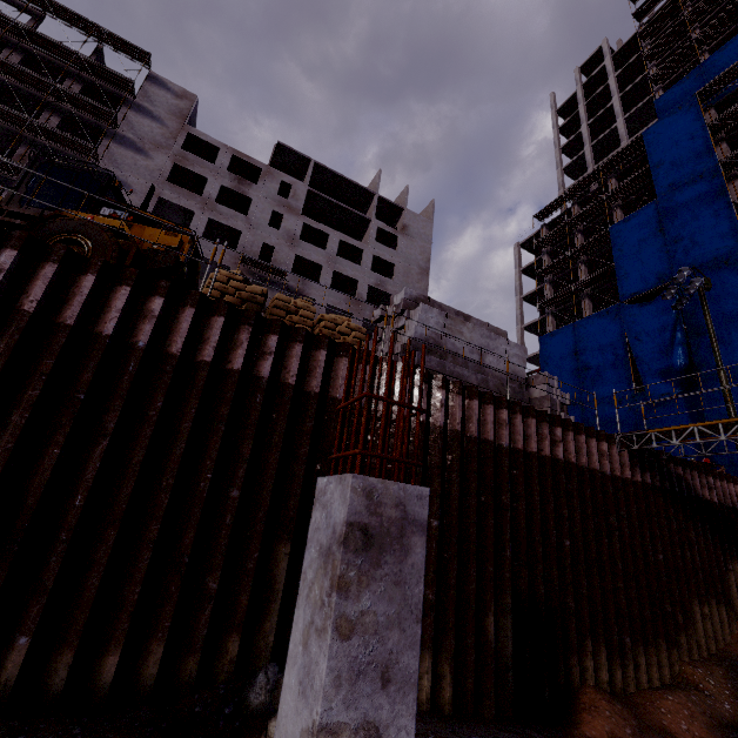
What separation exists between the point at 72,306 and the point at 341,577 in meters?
6.07

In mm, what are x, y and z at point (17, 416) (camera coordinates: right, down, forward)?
(-4755, 647, 5103)

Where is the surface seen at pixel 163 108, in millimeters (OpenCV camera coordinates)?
(-18561, -23575, 34260)

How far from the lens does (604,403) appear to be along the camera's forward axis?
2974 centimetres

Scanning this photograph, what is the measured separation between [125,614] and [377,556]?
4790mm

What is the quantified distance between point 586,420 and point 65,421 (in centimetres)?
3383

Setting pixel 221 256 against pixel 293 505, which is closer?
pixel 293 505

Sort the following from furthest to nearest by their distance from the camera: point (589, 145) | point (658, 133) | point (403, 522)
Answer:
point (589, 145) > point (658, 133) > point (403, 522)

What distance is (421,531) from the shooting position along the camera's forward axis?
2471 mm

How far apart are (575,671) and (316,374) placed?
338 inches

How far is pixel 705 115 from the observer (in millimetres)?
30953

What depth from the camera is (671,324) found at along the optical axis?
2682 cm

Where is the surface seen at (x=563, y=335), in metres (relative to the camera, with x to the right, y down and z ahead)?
(18.21, -3.11, 35.10)

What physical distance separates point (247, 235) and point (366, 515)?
36.4 meters

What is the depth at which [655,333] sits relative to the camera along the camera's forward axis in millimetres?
27597

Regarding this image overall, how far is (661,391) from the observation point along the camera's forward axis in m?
25.9

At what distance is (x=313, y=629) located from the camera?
2222 mm

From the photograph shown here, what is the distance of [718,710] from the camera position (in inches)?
337

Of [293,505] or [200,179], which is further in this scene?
[200,179]

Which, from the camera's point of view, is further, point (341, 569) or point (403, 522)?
point (403, 522)

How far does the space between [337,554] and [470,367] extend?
345 inches

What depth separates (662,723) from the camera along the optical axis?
792 centimetres

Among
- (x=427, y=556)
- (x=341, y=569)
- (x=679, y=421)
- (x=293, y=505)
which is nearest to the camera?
(x=341, y=569)
